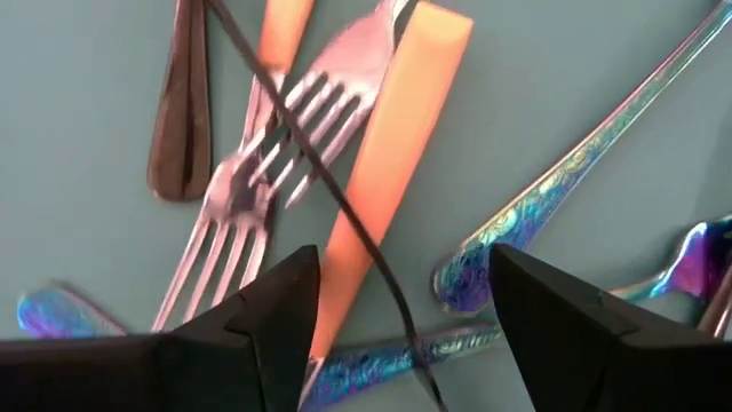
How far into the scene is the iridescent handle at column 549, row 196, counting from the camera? About 123 mm from the camera.
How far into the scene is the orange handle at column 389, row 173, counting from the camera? About 112 mm from the camera.
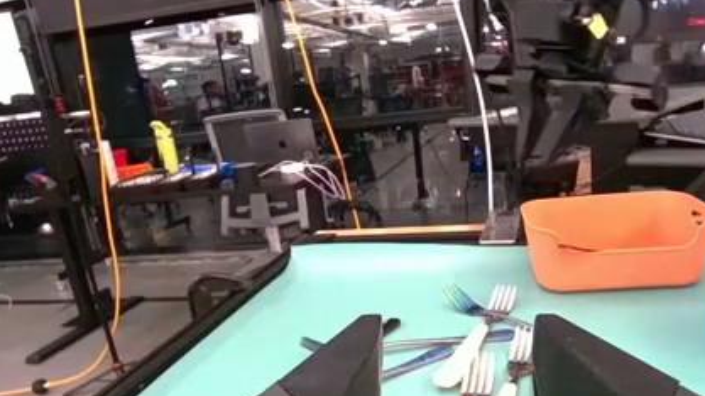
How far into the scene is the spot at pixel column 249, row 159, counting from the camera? About 2517 mm from the camera.
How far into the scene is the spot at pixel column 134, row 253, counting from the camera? About 3789 mm from the camera.
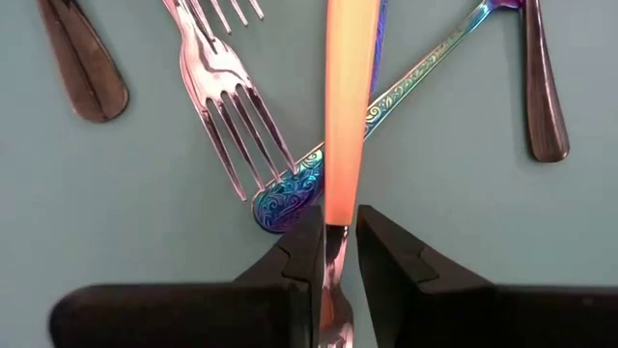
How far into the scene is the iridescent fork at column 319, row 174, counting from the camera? About 131 mm from the camera.
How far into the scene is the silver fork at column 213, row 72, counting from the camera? About 126 mm from the camera.
